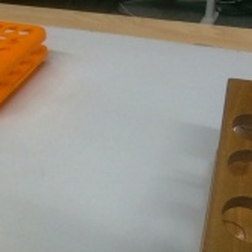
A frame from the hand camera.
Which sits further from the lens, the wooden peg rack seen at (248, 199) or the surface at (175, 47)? surface at (175, 47)
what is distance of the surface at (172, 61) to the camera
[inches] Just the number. 15.5
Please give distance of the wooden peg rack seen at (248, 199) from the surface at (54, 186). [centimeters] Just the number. 16.3
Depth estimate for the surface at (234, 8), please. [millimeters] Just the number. 1841
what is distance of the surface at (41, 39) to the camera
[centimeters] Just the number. 37.2
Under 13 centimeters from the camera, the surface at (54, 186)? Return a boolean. False
